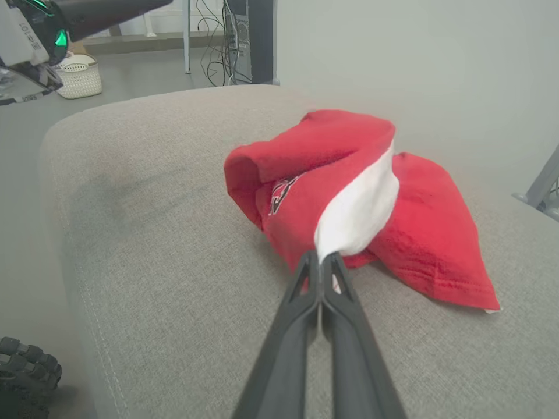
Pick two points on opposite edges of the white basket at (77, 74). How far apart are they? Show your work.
Physical span ≈ 20.6 cm
Endpoints: (76, 54), (80, 97)
Span in the image = √((80 - 76)² + (97 - 54)²) = 43 px
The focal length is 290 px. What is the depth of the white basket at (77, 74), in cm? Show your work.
Depth = focal length × physical span / span in the image = 290 × 20.6 / 43 = 138.9 cm
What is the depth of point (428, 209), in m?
0.225
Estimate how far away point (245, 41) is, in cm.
166.2
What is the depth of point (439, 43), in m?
0.642
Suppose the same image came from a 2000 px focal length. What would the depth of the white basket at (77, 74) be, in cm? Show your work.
Depth = focal length × physical span / span in the image = 2000 × 20.6 / 43 = 958.1 cm
